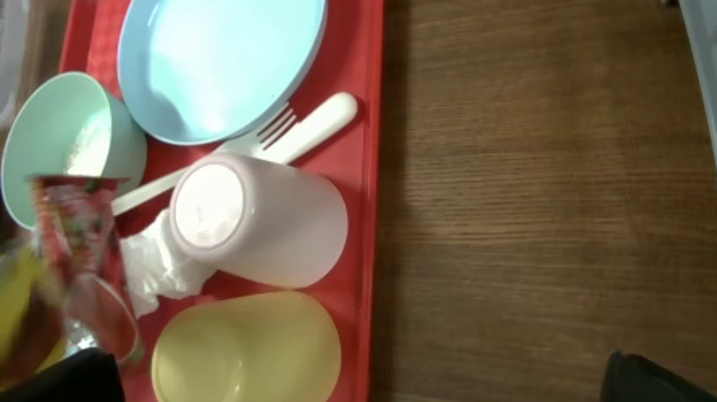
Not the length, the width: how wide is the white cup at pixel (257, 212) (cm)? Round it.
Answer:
Approximately 6 cm
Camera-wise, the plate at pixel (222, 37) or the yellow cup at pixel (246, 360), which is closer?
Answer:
The yellow cup
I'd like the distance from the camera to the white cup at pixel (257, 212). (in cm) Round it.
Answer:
Approximately 25 cm
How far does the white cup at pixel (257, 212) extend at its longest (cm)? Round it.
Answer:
Approximately 10 cm
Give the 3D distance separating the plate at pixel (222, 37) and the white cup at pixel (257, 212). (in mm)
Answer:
Approximately 198 mm
